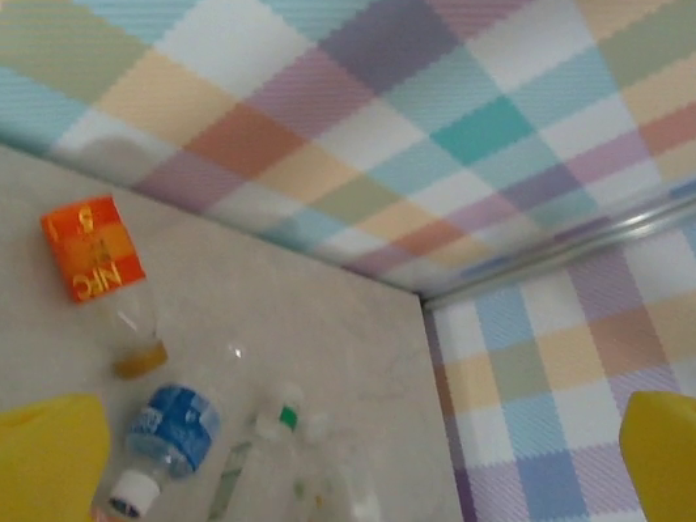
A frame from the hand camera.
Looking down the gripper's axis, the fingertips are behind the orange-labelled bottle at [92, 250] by 29 cm.
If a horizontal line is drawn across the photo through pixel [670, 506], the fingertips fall above it.
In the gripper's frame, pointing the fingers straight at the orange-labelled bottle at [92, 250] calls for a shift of 21 cm to the left and 12 cm down.
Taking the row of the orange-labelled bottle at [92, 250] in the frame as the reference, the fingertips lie below it.
